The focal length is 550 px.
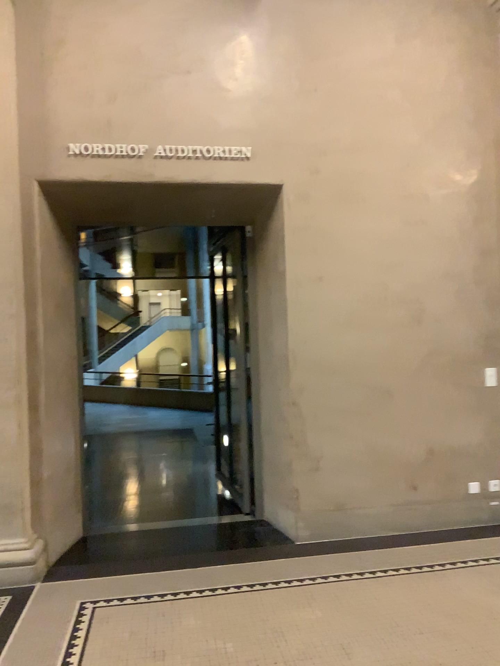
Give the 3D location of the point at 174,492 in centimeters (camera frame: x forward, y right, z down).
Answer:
(482, -65, 145)

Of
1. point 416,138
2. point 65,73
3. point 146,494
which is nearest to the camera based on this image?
point 65,73

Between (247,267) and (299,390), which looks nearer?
(299,390)

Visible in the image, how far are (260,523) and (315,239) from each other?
7.76 feet

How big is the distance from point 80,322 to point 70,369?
1.32 ft

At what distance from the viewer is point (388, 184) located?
432 centimetres

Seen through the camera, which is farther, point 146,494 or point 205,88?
point 146,494

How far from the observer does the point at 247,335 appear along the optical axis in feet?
15.4

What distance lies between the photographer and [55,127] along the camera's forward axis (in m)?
3.94

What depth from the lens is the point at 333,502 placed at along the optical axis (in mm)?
4203

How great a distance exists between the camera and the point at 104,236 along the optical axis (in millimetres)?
4758

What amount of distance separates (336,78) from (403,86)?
55cm

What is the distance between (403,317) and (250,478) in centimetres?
188

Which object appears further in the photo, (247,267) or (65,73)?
(247,267)

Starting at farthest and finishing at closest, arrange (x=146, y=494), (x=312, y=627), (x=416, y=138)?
(x=146, y=494) > (x=416, y=138) > (x=312, y=627)

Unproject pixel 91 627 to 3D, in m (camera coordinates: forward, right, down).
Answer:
(3.00, -0.85, 1.63)

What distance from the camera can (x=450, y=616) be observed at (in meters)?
2.98

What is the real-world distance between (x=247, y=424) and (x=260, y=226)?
5.53 feet

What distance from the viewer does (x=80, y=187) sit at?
3.96 m

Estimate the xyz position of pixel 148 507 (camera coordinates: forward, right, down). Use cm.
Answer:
(476, -86, 156)

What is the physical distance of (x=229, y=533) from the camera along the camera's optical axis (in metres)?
4.36

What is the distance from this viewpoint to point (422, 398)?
4324 mm

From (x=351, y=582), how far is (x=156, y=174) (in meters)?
3.05
